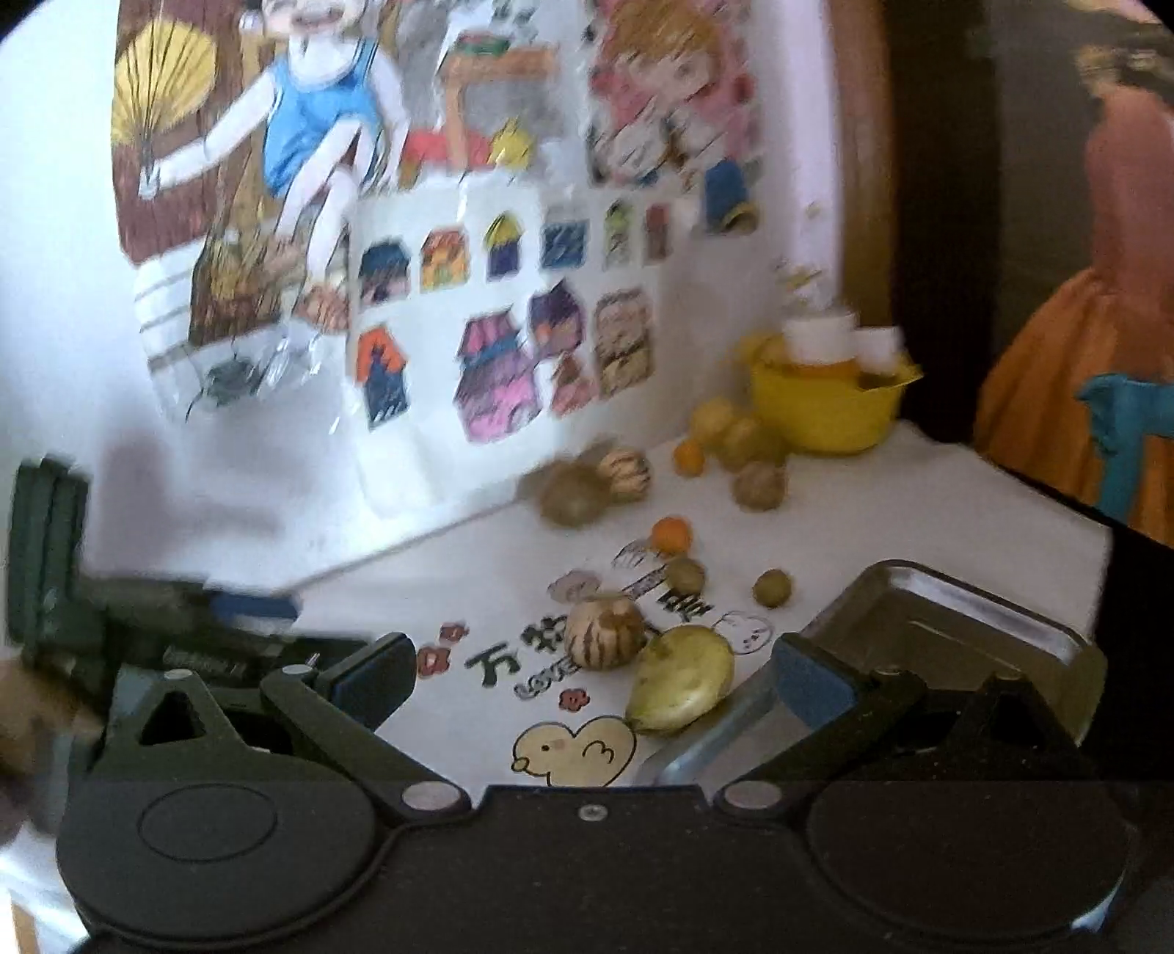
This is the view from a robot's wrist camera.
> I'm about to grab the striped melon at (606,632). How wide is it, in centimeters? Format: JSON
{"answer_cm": 5.3}
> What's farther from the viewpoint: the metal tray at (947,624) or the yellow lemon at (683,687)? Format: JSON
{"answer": "metal tray"}
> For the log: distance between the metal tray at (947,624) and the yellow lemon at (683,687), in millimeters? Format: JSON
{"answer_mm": 223}
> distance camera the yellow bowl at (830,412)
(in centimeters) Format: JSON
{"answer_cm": 52.1}
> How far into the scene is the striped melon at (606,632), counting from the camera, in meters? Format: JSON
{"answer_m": 0.331}
